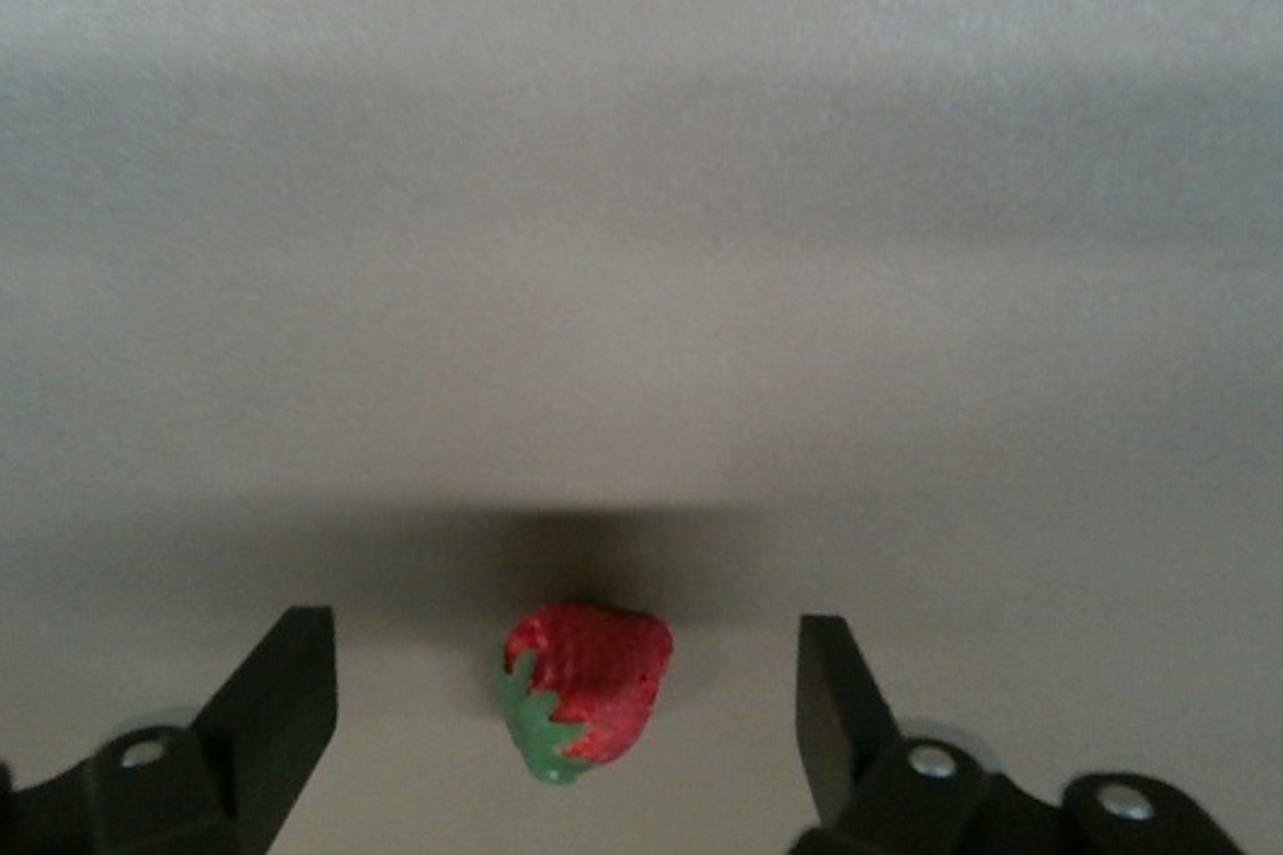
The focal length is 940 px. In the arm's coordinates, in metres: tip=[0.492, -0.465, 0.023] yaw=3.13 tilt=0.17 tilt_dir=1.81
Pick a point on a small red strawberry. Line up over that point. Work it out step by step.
Small red strawberry: at (582, 664)
Going straight down, the gripper lands at: (566, 654)
Error right in the image ≈ 0.003 m
Error up in the image ≈ -0.002 m
Image right, in the arm's axes = (cos(yaw), sin(yaw)) = (cos(3.13), sin(3.13)) = (-1.000, 0.012)
Image up, in the arm's axes = (-sin(yaw), cos(yaw)) = (-0.012, -1.000)
Move = error right * image right + error up * image up = 0.003 * (-1.000, 0.012) + (-0.002) * (-0.012, -1.000) = (-0.003, 0.002) m
Target = tip + move = (0.492, -0.465) + (-0.003, 0.002) = (0.489, -0.463) m
Distance to move = sqrt((-0.003)^2 + 0.002^2) = 0.004 m
Lined up before moving (within 0.02 m)? 0.004 < 0.02, so yes
